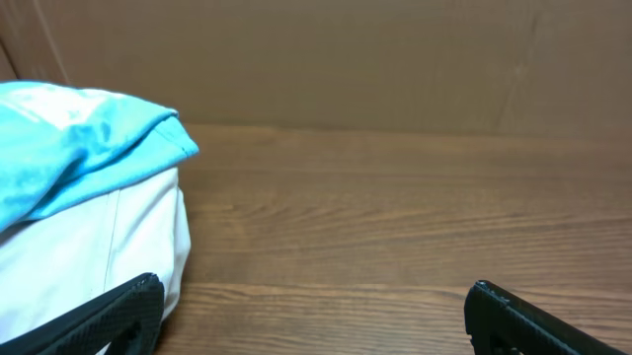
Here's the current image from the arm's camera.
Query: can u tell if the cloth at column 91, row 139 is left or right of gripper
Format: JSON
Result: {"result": "left"}
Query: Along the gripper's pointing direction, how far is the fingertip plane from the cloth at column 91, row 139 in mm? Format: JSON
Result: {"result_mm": 182}
